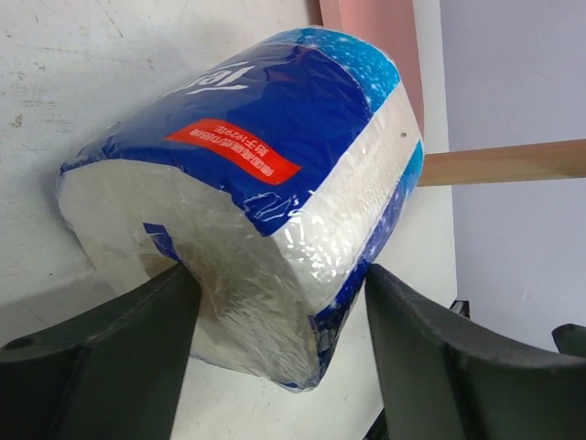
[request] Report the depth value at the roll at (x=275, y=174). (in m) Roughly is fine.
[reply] Approximately 0.10 m
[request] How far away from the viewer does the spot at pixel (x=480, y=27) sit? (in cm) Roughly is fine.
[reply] Approximately 63 cm
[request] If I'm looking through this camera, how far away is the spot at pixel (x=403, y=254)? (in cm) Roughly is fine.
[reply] Approximately 46 cm
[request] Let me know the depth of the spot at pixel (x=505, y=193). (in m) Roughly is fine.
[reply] Approximately 0.65 m
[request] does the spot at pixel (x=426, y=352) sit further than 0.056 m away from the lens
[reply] Yes
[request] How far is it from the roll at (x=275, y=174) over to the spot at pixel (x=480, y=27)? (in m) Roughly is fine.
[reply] Approximately 0.67 m
